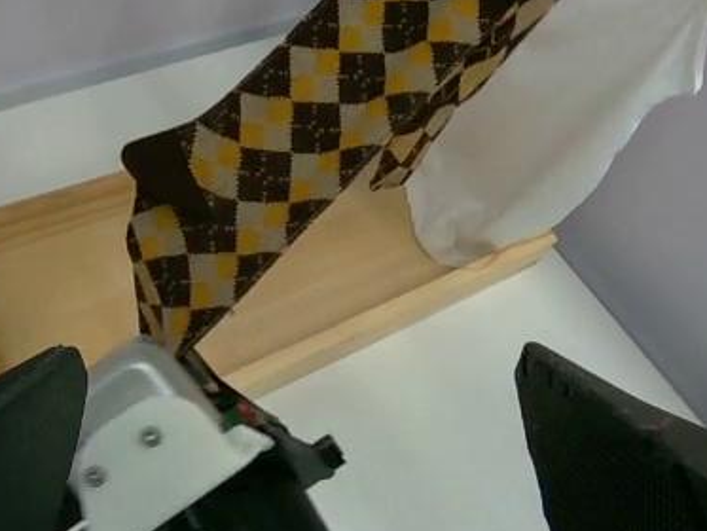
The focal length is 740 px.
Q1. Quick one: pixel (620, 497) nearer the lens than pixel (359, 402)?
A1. Yes.

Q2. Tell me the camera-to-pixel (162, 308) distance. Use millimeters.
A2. Approximately 347 mm.

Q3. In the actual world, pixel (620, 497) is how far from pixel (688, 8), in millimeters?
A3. Approximately 492 mm.

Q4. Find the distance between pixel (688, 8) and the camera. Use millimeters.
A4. Approximately 512 mm.

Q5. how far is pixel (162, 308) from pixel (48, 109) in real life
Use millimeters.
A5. Approximately 490 mm.

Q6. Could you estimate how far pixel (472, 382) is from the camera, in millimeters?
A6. Approximately 721 mm.

